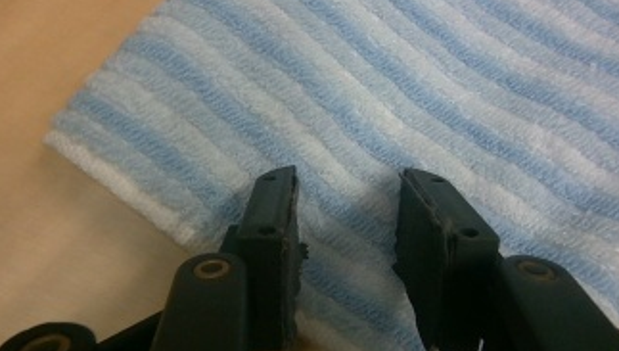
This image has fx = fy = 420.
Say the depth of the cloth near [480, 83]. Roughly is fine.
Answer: About 13 cm
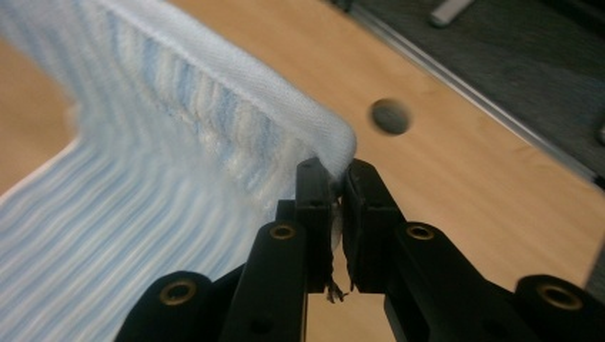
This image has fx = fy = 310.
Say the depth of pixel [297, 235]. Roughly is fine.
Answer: About 7 cm
